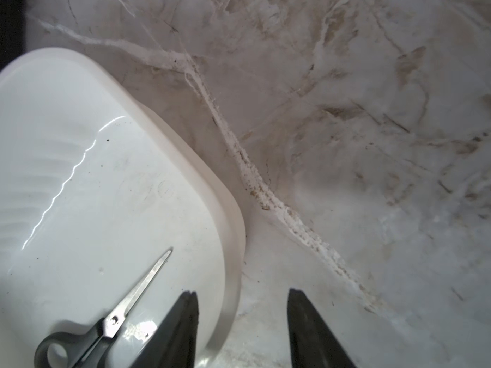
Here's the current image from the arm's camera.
Which direction, right or left, would the scissors at column 87, row 348 travel in this view if relocated farther from the gripper on the same side?
Answer:
left
If this photo were flipped top to bottom, which half would the part of the shallow white plastic tub at column 68, row 186 appear in, left or right?
Answer:
left
